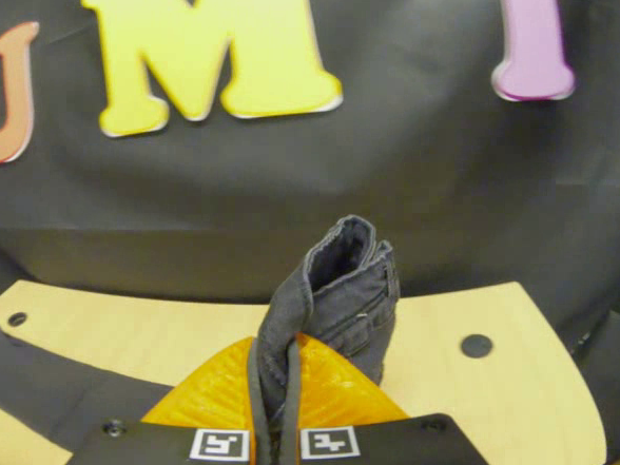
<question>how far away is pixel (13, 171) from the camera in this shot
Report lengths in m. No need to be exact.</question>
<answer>0.45 meters.</answer>
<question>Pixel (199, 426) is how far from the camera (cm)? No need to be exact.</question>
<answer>I'd say 8 centimeters.</answer>
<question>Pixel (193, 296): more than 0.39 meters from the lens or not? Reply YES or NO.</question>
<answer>YES</answer>
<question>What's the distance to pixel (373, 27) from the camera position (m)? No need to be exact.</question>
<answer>Around 0.35 meters.</answer>
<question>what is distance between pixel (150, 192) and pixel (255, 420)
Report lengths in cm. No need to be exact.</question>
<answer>About 46 centimeters apart.</answer>
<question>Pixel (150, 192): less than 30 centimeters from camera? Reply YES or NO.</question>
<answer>NO</answer>
